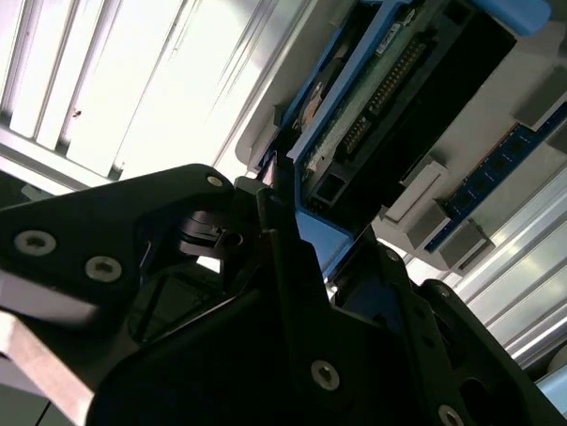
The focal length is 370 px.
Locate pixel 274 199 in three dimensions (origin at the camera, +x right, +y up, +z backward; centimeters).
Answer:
(-0.3, 0.4, -11.6)

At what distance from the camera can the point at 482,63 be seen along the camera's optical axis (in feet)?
0.309

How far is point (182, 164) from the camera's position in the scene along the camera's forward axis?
0.909ft

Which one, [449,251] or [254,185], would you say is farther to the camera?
[449,251]

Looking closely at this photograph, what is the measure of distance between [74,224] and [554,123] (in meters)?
0.267

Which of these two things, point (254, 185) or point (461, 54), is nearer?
point (461, 54)

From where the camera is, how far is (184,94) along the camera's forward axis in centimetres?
25.1

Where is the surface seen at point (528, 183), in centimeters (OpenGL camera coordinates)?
(18.5, 2.2, -27.7)

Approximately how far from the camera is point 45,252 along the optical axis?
0.067m

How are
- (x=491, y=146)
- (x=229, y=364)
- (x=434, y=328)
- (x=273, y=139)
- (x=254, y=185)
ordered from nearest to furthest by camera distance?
(x=229, y=364), (x=434, y=328), (x=254, y=185), (x=273, y=139), (x=491, y=146)

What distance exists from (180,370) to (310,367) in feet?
0.074

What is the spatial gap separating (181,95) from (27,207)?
0.636 ft

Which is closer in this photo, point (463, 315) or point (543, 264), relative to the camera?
point (463, 315)

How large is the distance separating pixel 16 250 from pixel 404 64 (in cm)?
9.8

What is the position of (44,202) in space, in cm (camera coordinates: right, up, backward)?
(-5.0, 0.2, -7.7)

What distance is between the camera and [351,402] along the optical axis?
0.212 ft

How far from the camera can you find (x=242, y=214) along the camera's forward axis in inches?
4.50

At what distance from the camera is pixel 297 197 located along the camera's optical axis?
12.3 cm

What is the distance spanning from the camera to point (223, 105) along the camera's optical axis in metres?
0.254

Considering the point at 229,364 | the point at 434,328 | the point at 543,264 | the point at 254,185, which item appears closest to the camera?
the point at 229,364

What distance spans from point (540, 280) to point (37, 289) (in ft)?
1.269

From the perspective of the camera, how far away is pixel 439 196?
27.8 centimetres

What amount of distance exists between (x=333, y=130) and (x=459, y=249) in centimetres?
20.7
